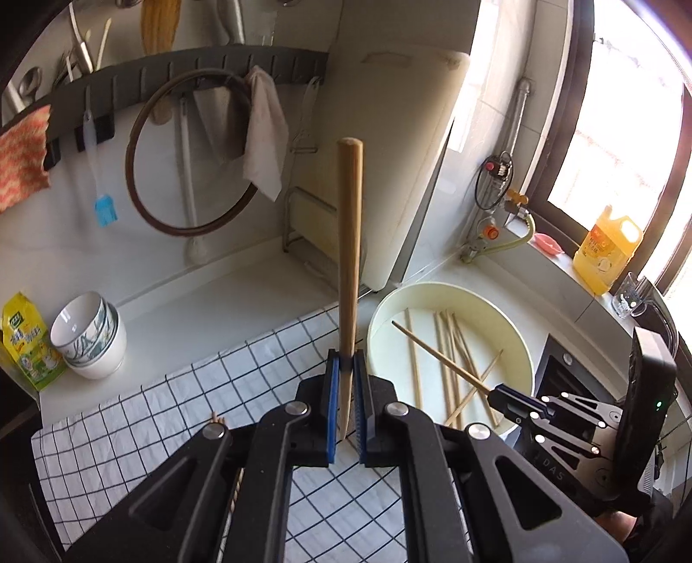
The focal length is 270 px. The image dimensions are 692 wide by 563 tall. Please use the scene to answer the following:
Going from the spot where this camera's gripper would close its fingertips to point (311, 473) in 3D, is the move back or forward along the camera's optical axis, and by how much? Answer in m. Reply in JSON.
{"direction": "forward", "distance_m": 0.127}

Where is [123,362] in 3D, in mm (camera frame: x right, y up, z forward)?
(-351, -115, 300)

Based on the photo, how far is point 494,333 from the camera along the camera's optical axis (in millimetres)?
411

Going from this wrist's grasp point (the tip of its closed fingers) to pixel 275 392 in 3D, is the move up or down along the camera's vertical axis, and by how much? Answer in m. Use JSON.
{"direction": "down", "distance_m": 0.101}

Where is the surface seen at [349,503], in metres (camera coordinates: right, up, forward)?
(0.005, -0.245, 0.234)

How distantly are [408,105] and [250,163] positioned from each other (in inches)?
8.43

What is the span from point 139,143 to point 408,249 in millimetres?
440

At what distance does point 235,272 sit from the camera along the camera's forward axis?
481 millimetres

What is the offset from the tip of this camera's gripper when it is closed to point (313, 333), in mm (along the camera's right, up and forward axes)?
(-46, -28, 255)

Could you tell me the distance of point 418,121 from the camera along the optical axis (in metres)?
0.269

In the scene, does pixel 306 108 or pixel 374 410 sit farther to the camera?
pixel 306 108

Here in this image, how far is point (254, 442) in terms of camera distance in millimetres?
61

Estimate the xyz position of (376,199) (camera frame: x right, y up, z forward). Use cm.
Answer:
(4.3, 12.3, 34.3)

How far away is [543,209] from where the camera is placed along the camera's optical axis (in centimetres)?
55.4

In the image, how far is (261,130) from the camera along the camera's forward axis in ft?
0.917

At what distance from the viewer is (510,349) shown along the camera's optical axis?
0.377 metres

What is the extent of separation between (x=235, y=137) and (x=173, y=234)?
160 millimetres

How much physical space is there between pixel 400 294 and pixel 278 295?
0.688ft

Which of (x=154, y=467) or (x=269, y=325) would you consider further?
(x=269, y=325)

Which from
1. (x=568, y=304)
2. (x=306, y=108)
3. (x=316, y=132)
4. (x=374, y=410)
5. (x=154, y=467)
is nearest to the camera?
(x=374, y=410)

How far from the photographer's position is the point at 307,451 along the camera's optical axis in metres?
0.065

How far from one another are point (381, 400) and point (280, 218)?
1.540 feet

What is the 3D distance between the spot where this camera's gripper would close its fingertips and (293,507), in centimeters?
23.7

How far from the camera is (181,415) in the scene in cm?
27.1

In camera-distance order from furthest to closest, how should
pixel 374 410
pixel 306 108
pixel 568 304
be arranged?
pixel 568 304, pixel 306 108, pixel 374 410

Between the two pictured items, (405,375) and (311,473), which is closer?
(311,473)

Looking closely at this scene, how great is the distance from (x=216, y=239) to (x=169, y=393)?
0.875 ft
